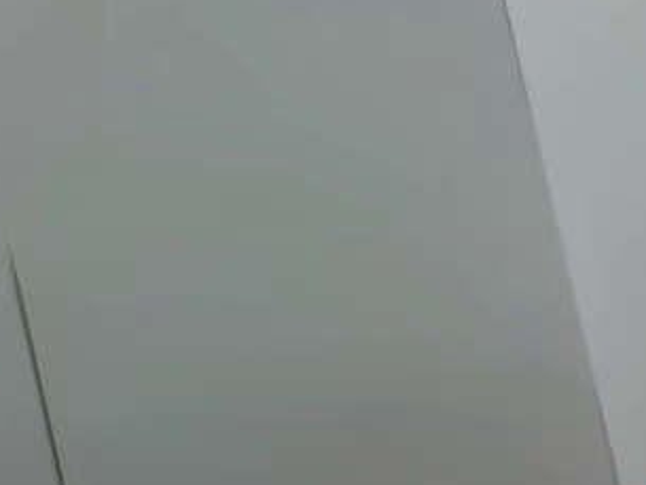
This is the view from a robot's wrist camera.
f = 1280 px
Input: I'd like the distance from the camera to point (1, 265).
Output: 77.8 centimetres
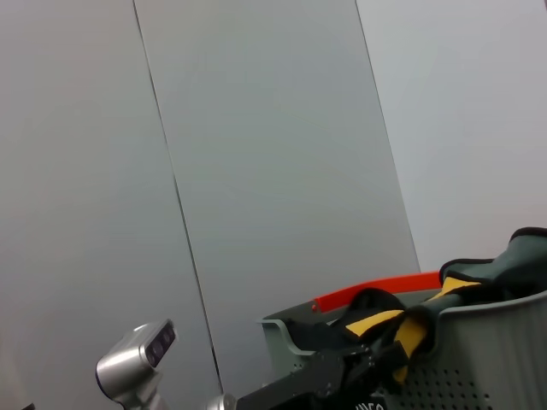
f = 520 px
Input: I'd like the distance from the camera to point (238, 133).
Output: 82.7 centimetres
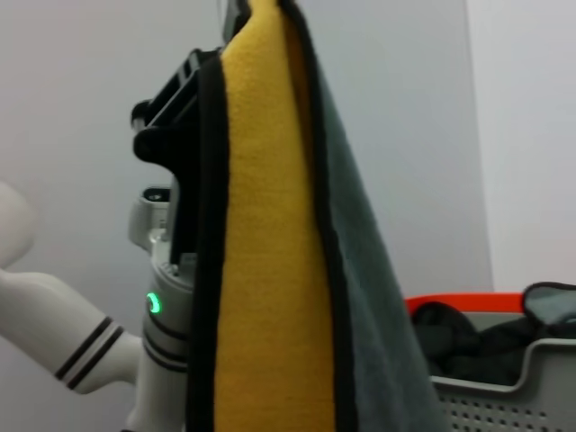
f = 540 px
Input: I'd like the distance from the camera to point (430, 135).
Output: 83.1 centimetres
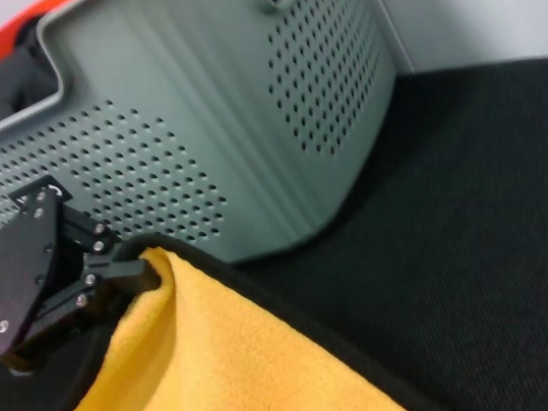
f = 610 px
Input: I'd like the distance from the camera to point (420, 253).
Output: 34.0 centimetres
